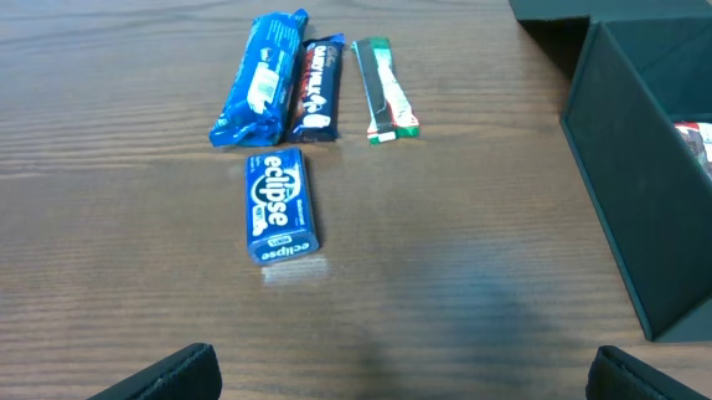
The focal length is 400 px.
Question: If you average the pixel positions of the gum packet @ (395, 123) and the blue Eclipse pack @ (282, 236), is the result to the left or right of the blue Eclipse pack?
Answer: right

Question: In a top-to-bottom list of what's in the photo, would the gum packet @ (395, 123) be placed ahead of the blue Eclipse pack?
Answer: yes

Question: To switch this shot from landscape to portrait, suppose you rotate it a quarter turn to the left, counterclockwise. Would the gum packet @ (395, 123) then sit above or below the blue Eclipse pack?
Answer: above

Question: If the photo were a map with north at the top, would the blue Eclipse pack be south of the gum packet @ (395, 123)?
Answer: yes

